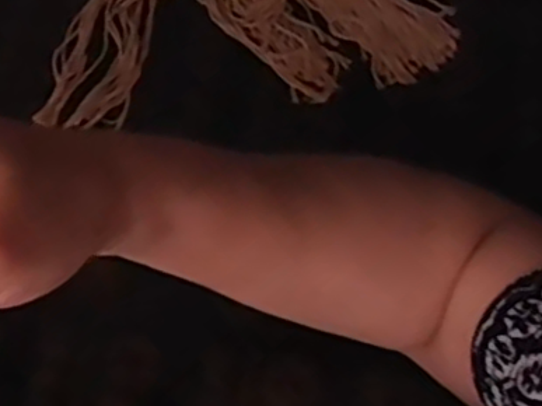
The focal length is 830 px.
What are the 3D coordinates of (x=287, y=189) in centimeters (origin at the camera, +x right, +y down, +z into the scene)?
(0.6, -0.5, 31.8)

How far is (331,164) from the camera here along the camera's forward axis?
0.343 meters

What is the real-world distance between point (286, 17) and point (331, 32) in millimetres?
31

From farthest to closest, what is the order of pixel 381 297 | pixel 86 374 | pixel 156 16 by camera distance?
pixel 156 16 > pixel 86 374 > pixel 381 297

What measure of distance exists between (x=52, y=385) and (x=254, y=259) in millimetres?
160

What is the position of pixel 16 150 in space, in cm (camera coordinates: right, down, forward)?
(-6.7, -1.4, 22.0)

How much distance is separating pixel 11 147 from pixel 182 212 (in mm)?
71

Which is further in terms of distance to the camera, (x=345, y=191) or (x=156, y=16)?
(x=156, y=16)

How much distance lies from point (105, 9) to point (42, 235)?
1.121 feet

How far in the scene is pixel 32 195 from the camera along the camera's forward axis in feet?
0.712

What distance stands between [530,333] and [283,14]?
284 millimetres

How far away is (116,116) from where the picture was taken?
0.496 metres

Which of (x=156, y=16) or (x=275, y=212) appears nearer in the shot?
(x=275, y=212)

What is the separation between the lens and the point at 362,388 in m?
0.434

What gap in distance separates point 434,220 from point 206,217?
11.8cm

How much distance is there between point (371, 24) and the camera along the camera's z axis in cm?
52.9

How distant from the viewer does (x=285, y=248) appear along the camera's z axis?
318 mm

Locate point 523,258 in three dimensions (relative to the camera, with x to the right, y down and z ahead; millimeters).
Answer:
(111, 24, 366)

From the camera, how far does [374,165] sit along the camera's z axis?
35.5 centimetres

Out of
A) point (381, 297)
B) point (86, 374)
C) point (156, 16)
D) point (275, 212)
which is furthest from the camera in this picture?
point (156, 16)

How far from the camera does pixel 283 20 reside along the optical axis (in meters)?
0.527

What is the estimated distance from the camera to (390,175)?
0.355 meters

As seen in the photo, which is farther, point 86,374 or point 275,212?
point 86,374
